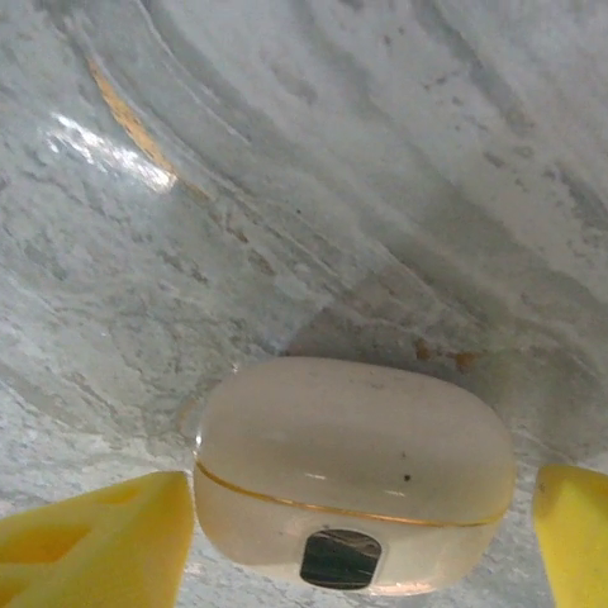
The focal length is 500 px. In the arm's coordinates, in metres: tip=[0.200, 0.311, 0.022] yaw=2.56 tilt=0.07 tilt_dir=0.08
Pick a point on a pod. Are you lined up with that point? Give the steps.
Pod: at (355, 443)
Where the gripper would land: (363, 491)
Offset right in the image ≈ 0.000 m
Offset up in the image ≈ 0.024 m
Image right, in the arm's axes = (cos(yaw), sin(yaw)) = (cos(2.56), sin(2.56)) = (-0.836, 0.549)
Image up, in the arm's axes = (-sin(yaw), cos(yaw)) = (-0.549, -0.836)
Move = offset right × image right + offset up × image up = 0.000 × (-0.836, 0.549) + 0.024 × (-0.549, -0.836) = (-0.013, -0.020) m
Target = tip + move = (0.200, 0.311) + (-0.013, -0.020) = (0.187, 0.291) m
Length of the move = √((-0.013)² + (-0.020)²) = 0.024 m
Lined up (within 0.02 m)? 0.024 ≥ 0.02, so no
